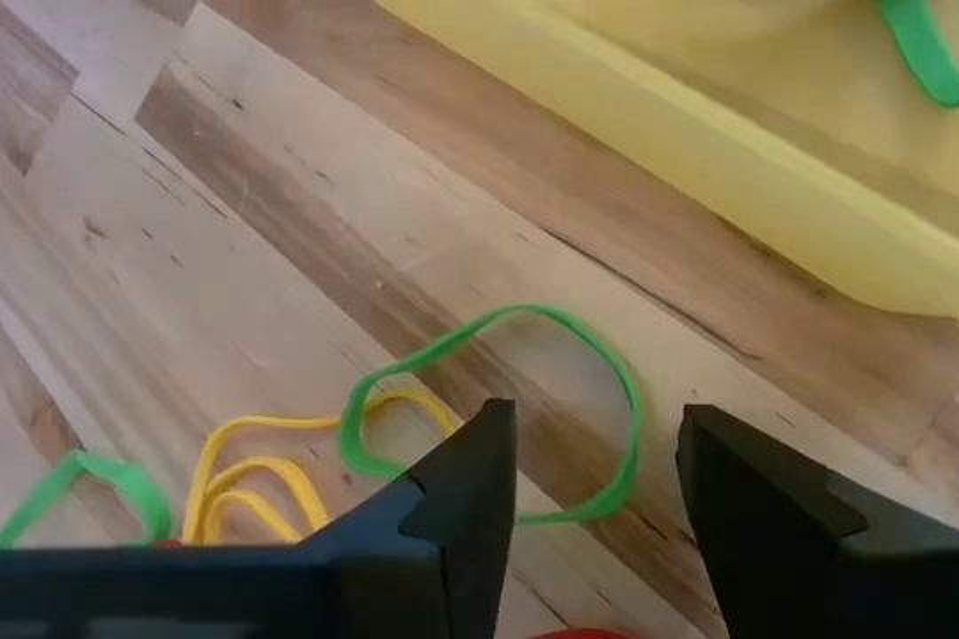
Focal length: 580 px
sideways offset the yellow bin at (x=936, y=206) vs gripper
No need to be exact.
5 cm right
